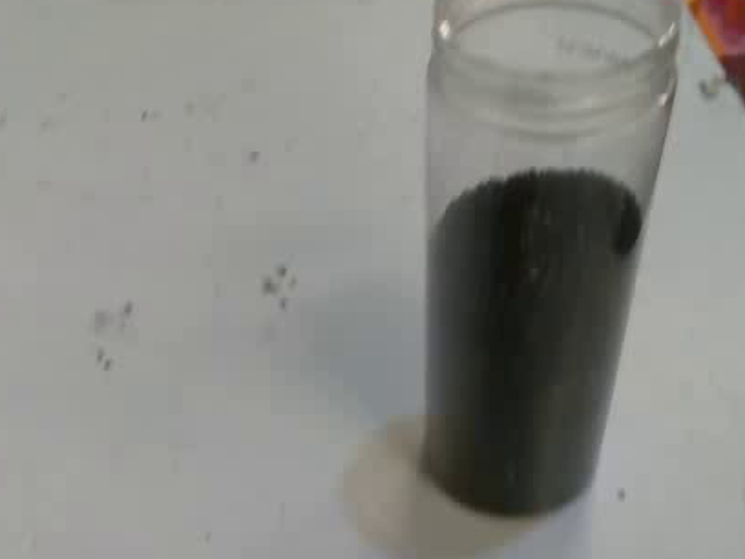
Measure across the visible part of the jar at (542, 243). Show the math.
Actual size ≈ 5.9 cm
Endpoints: (428, 242), (640, 245)
Size in pixels = √((640 - 428)² + (245 - 242)²) = 212 px
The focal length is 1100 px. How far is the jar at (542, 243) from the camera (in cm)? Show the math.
Distance = focal length × actual size / size in pixels = 1100 × 5.9 / 212 = 30.6 cm
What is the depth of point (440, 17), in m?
0.283
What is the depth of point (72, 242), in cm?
51.5
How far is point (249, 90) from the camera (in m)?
0.582
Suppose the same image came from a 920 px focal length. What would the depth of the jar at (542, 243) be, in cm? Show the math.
Distance = focal length × actual size / size in pixels = 920 × 5.9 / 212 = 25.6 cm
